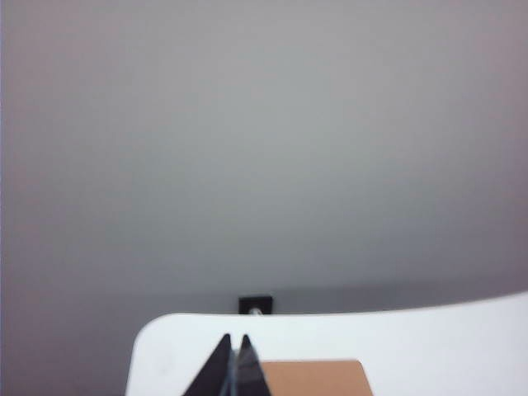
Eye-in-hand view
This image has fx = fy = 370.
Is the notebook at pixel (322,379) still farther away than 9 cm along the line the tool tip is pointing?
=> yes
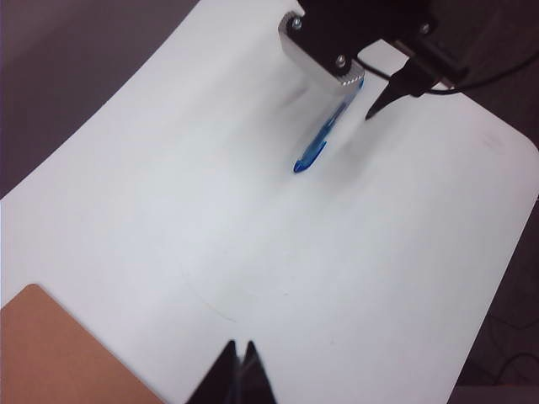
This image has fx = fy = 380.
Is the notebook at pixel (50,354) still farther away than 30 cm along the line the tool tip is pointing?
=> no
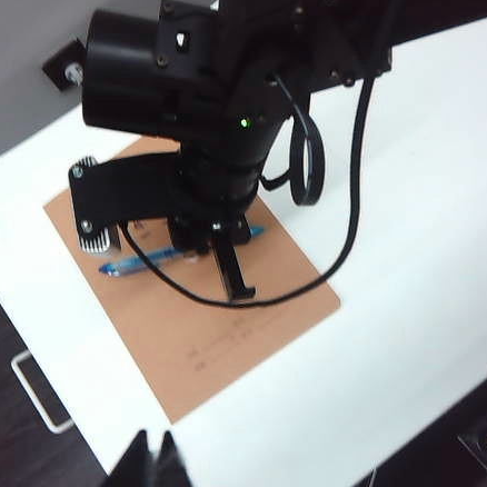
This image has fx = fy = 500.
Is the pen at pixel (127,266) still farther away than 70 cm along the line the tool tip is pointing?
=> no
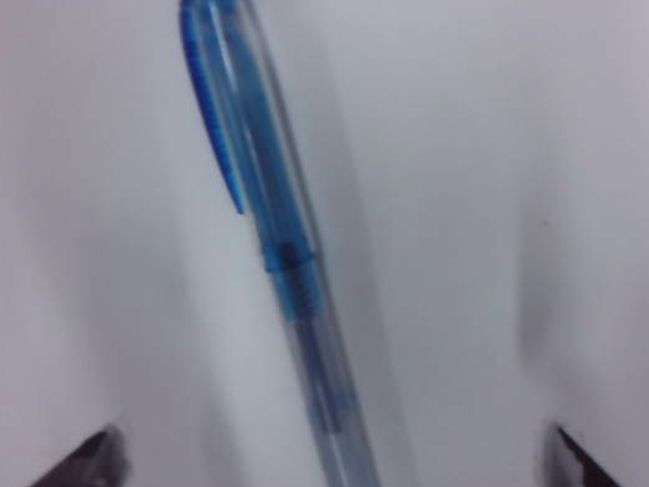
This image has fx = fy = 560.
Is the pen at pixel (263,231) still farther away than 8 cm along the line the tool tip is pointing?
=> no
